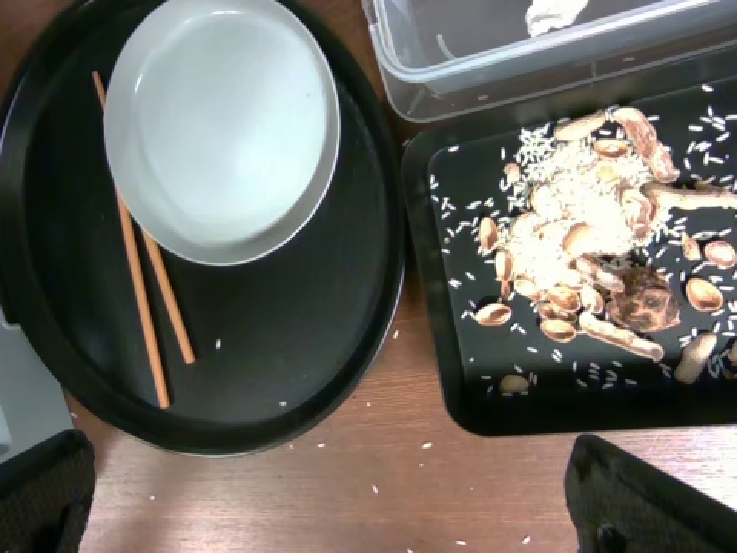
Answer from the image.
Question: How far is the round black tray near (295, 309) from where the picture was taken, in centimetres?
Answer: It's 36.8 centimeters away.

Question: Identify whether the round black tray is left or right of the gripper in the image.
Answer: From what I can see, left.

